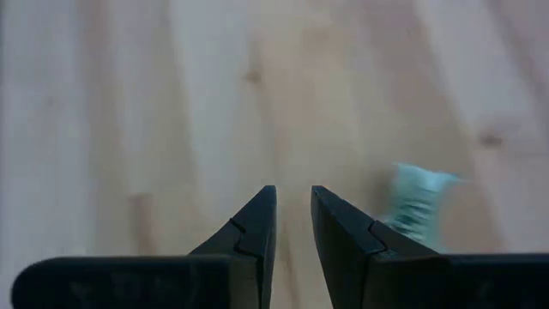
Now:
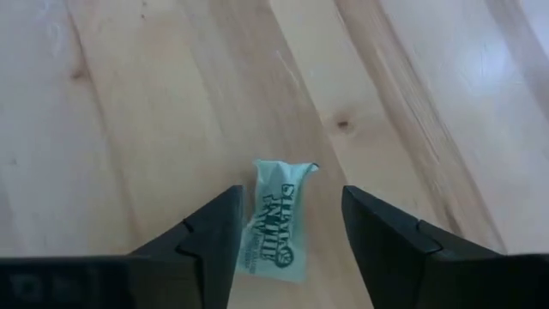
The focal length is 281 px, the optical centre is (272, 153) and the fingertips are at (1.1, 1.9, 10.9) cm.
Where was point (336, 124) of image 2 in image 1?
[485, 137]
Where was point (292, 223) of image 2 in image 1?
[428, 226]
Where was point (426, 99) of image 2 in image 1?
out of view
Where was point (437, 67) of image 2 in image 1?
out of view
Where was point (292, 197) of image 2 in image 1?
[429, 203]
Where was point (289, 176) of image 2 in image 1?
[427, 182]
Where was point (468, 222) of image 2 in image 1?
out of view
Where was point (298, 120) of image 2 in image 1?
[442, 130]
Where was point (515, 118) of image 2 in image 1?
out of view
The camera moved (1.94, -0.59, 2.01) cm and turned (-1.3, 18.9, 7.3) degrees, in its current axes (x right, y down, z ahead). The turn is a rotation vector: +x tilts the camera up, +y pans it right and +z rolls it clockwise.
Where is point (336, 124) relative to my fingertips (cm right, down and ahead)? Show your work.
Same point in image 1: (485, 137)
Lens distortion: small
Corrected for the turn = (485, 137) rotated by (1.3, -18.9, -7.3) degrees = (362, 116)
Disparity in x = 362 − 336 = 26 px
Pixels from centre = 362 − 272 = 90 px
Depth = (focal length × move right − pixels from centre × move ahead) ÷ disparity = (281 × 1.94 − 90 × 2.01) ÷ 26 = (545.14 − 180.9) ÷ 26 = 364.24 ÷ 26 = 14.0 cm
Right of the camera = (x − centre x) × depth ÷ focal length = (336 − 272) × 14.0 ÷ 281 = 3.2 cm
Down from the camera = (y − centre y) × depth ÷ focal length = (124 − 153) × 14.0 ÷ 281 = -1.4 cm
Offset = (right, down, depth) − fingertips = (3.2, -1.4, 14.0) − (1.1, 1.9, 10.9) = (2.1, -3.3, 3.1) cm
If I closed now, would that point be between the fingertips? no
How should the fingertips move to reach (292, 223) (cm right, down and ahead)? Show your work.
Same point in image 1: (428, 226)
Lens distortion: small
Corrected for the turn = (428, 226) rotated by (1.3, -18.9, -7.3) degrees = (328, 199)
Disparity in x = 328 − 292 = 36 px
Pixels from centre = 328 − 272 = 56 px
Depth = (focal length × move right − pixels from centre × move ahead) ÷ disparity = (281 × 1.94 − 56 × 2.01) ÷ 36 = (545.14 − 112.56) ÷ 36 = 432.58 ÷ 36 = 12.0 cm
Right of the camera = (x − centre x) × depth ÷ focal length = (292 − 272) × 12.0 ÷ 281 = 0.9 cm
Down from the camera = (y − centre y) × depth ÷ focal length = (223 − 153) × 12.0 ÷ 281 = 3.0 cm
Offset = (right, down, depth) − fingertips = (0.9, 3.0, 12.0) − (1.1, 1.9, 10.9) = (-0.2, 1.1, 1.1) cm
If I closed now, would that point be between the fingertips? maybe
